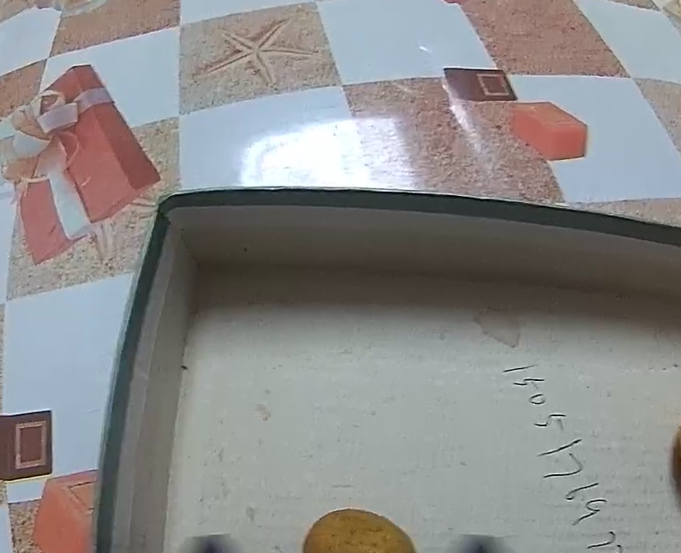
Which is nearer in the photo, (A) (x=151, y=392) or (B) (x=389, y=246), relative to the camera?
(A) (x=151, y=392)

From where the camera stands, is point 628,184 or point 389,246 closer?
point 389,246

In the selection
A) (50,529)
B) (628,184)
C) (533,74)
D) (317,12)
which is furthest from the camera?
(317,12)

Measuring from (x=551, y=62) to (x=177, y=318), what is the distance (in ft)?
0.600

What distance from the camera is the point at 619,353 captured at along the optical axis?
0.456 ft

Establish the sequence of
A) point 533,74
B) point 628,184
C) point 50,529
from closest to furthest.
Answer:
1. point 50,529
2. point 628,184
3. point 533,74

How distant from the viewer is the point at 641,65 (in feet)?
0.685

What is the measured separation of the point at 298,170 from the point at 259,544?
117mm

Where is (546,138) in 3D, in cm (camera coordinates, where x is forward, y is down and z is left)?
(18.3, -5.5, -7.5)

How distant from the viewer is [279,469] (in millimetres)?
127

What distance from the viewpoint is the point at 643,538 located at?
114 millimetres

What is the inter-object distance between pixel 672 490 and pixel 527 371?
0.057 metres

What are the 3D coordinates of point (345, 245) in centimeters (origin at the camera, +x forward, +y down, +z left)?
(14.3, -0.8, -0.1)

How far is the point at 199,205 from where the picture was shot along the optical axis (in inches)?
5.09

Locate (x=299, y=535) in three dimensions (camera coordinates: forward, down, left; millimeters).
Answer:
(119, 63, 10)

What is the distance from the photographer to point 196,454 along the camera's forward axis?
13.0cm

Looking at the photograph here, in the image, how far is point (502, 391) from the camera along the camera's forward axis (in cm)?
13.4

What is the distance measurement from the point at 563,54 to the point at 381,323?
15.8 centimetres

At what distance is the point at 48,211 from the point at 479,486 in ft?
0.551

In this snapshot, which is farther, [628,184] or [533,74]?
[533,74]

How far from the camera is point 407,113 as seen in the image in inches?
7.41

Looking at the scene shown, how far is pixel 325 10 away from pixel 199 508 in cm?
21.0

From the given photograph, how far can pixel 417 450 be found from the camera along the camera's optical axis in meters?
0.128
